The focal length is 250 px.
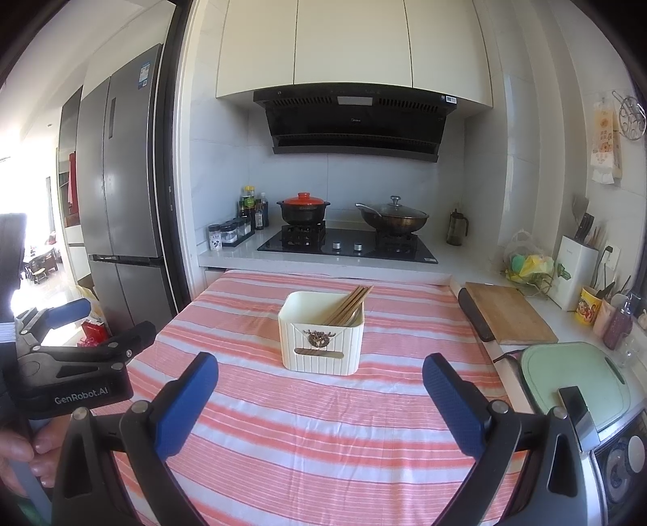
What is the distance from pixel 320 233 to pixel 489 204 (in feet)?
2.669

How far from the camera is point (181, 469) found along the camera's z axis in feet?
0.848

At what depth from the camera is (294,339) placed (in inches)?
18.16

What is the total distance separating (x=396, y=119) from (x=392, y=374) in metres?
1.105

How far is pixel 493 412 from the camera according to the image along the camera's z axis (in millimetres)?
64

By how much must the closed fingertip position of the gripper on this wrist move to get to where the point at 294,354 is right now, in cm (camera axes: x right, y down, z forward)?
(-5.1, 11.1, 34.9)

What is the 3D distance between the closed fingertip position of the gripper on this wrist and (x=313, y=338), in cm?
32.8

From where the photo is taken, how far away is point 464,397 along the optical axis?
7.7 cm

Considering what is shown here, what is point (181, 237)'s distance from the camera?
2.895ft

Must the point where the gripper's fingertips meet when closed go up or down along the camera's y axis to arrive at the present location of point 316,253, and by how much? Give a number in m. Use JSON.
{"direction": "up", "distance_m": 0.142}

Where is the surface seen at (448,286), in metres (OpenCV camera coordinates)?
(0.487, 0.024, 0.848)

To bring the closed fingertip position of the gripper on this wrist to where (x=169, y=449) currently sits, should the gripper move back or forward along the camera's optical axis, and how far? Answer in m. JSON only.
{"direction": "back", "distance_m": 0.067}

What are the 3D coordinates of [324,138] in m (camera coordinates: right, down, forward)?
(0.027, -0.726, 1.133)

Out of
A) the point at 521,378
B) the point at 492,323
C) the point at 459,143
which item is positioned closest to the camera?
the point at 521,378

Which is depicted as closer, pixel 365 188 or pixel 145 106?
pixel 145 106

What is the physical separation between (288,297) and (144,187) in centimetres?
86.4

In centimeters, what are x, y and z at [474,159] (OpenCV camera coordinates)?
(79.7, -61.7, 98.4)

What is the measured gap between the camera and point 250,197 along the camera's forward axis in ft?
4.238

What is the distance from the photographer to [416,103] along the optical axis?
81.7 cm

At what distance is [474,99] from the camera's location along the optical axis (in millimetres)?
695

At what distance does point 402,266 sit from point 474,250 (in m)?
0.476

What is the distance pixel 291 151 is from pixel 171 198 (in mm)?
693

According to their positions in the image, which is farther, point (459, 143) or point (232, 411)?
point (459, 143)

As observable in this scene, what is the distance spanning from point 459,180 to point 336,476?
1463 mm

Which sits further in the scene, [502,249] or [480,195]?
[480,195]

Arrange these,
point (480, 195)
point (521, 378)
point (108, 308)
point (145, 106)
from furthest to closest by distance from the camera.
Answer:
point (108, 308) → point (480, 195) → point (145, 106) → point (521, 378)

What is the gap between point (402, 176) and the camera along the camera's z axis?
4.072ft
